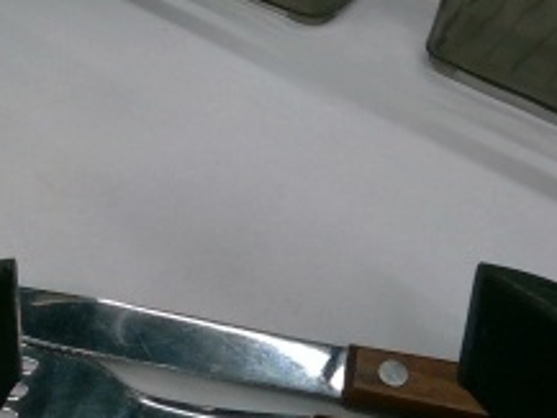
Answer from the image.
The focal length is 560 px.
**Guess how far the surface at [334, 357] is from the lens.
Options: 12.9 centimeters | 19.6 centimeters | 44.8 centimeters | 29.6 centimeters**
12.9 centimeters

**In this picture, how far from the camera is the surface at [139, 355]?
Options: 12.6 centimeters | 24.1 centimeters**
12.6 centimeters

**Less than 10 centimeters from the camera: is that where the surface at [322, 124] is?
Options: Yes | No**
No

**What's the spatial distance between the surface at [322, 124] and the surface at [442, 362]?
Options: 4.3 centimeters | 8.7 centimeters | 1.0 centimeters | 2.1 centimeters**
8.7 centimeters

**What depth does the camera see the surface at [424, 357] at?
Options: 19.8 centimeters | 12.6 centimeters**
12.6 centimeters

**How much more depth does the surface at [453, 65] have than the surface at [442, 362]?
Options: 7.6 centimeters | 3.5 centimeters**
7.6 centimeters

